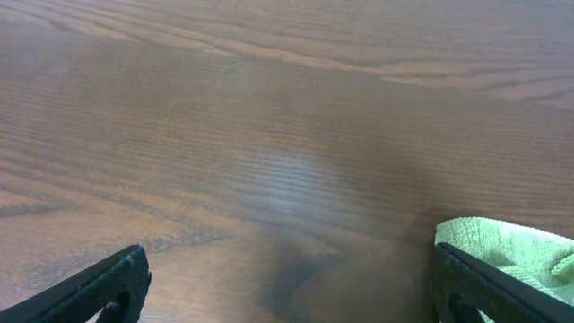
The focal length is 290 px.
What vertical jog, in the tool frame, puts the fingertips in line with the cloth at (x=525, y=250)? 57 millimeters down
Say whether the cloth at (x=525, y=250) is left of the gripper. no
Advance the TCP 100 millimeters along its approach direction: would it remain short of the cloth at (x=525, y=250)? no
